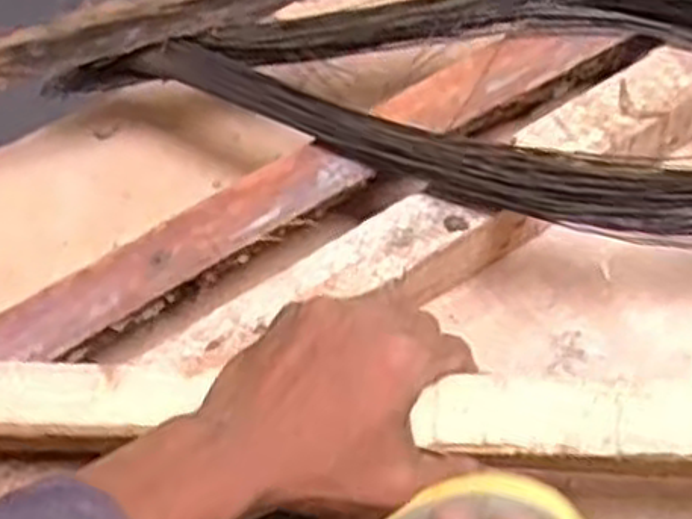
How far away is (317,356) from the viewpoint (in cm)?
41.6

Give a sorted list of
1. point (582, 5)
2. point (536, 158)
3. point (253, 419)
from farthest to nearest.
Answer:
point (582, 5)
point (536, 158)
point (253, 419)

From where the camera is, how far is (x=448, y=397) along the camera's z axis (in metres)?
0.442

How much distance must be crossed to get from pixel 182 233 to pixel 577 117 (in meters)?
0.215

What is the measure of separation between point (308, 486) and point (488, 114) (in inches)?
10.03

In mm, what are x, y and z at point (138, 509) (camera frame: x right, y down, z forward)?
(-69, 83, 354)

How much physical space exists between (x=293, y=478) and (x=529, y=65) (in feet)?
0.926

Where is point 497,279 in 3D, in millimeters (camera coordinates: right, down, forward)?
(84, 11, 580)

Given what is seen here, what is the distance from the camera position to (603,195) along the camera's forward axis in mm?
505

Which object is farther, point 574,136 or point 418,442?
point 574,136

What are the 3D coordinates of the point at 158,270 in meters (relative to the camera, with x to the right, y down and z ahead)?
(-0.093, 0.005, 0.535)

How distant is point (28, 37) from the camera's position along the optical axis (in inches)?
22.32

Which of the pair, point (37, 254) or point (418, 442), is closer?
point (418, 442)

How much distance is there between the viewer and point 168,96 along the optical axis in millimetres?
634

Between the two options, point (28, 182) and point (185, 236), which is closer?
point (185, 236)

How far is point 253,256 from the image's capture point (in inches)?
21.76

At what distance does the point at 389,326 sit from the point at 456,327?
0.490 feet

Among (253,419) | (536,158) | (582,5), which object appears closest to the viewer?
(253,419)

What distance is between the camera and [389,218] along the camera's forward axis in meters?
0.541

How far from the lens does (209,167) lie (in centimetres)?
62.7

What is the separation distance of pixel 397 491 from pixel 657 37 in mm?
312

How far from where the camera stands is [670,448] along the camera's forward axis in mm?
425
